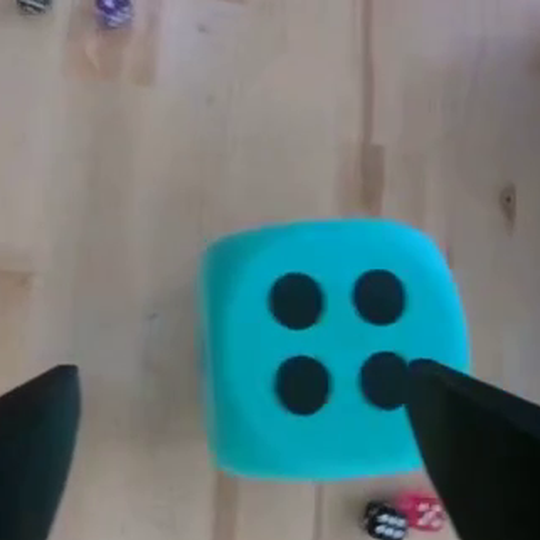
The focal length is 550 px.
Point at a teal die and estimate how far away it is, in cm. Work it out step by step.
Position in the image: (332, 300)
Edges: (204, 354), (467, 344)
Apparent size = sqrt((467 - 204)**2 + (354 - 344)**2) = 263 px
Real size ~ 8.0 cm
Depth = focal length * real size / apparent size = 550 * 8.0 / 263 = 16.7 cm
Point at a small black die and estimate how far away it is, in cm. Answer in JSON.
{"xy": [384, 520], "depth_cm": 22.3}
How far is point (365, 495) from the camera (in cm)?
23.6
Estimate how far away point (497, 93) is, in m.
0.265
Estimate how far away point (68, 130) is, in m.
0.250
